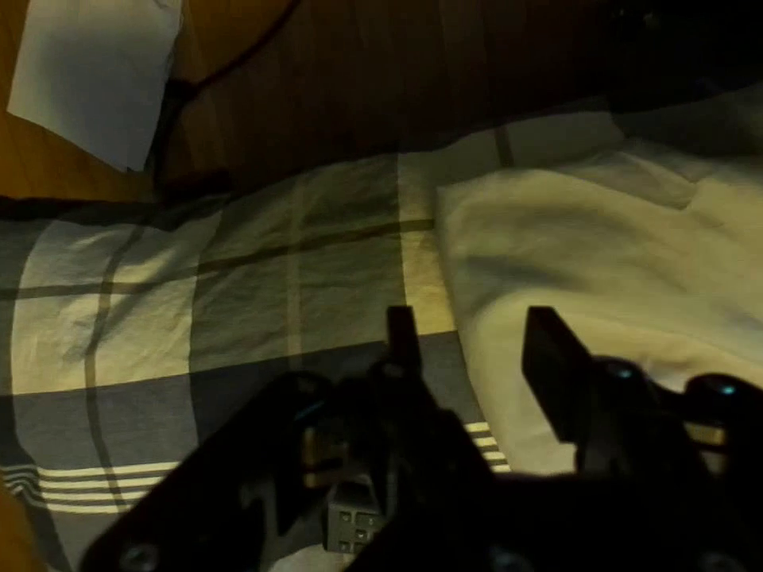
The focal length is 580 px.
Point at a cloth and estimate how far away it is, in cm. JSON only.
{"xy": [96, 42], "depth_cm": 91.1}
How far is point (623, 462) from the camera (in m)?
0.093
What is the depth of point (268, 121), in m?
0.928
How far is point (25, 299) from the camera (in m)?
0.455
